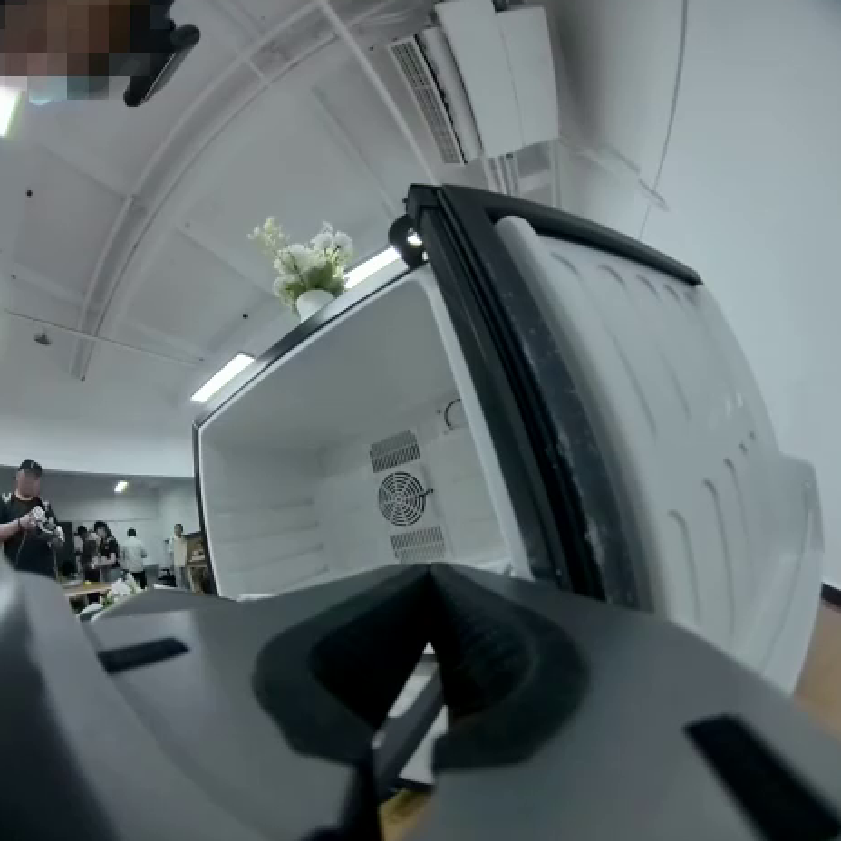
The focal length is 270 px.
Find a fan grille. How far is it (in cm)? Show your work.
Position in the image: (401, 492)
Edge pixels: (402, 472), (402, 526)
Apparent size = 526 − 472 = 54 px
Actual size ≈ 8.2 cm
Distance = focal length × actual size / apparent size = 270 × 8.2 / 54 = 41.0 cm
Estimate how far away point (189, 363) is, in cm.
283.1
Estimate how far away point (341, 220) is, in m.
2.03
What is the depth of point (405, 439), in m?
0.41
